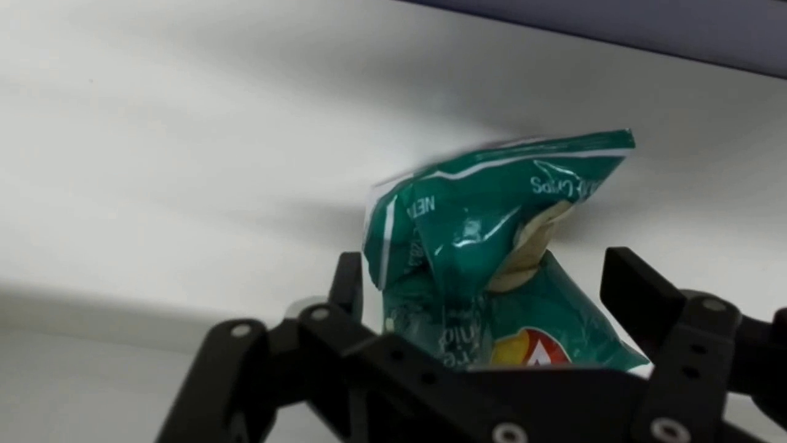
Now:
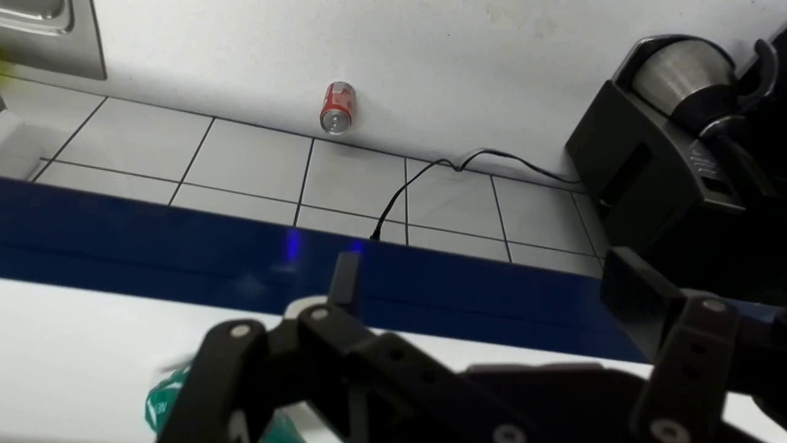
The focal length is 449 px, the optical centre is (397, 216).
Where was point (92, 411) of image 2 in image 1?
[255, 265]
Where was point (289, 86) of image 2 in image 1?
out of view
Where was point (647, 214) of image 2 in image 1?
out of view
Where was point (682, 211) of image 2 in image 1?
out of view
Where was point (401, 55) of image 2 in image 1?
out of view
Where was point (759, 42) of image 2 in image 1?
out of view
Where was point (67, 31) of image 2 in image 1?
out of view
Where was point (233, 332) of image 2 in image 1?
on the gripper
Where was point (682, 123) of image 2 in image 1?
out of view
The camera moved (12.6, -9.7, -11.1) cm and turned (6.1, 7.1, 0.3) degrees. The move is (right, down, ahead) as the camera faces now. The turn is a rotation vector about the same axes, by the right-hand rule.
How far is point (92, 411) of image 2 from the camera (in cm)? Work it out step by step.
Same point in image 1: (255, 265)
Lens distortion: small
With the camera's turn undone = (255, 265) rotated by (-6.1, -7.1, -0.3) degrees = (188, 319)
Disparity in x = 188 − 92 = 96 px
Pixels from centre = 188 − 397 = -209 px
Depth = (focal length × move right − pixels from centre × move ahead) ÷ disparity = (449 × 12.6 − (-209) × (-11.1)) ÷ 96 = (5657.4 − 2319.9) ÷ 96 = 3337.5 ÷ 96 = 34.8 cm
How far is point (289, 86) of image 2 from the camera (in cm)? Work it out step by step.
Same point in image 1: out of view, so can't triangulate
Depth ≈ 86.8 cm
